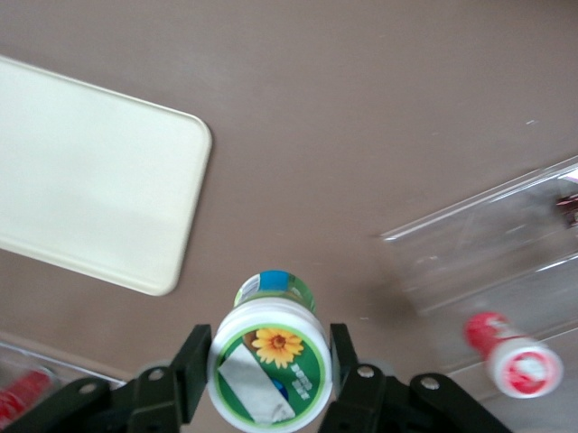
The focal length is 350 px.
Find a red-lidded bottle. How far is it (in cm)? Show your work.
Location: (508, 357)
Edges: (492, 383), (525, 334)
Span in pixels = sqrt((525 - 492)^2 + (383 - 334)^2) = 59 px
Actual span ≈ 5.8 cm
Distance from the camera = focal length * actual span / span in pixels = 350 * 5.8 / 59 = 34.4 cm
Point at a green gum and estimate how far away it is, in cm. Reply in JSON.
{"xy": [269, 363], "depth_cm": 14.1}
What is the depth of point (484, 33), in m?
0.443
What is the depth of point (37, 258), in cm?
52.0
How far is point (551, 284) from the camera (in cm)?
48.2
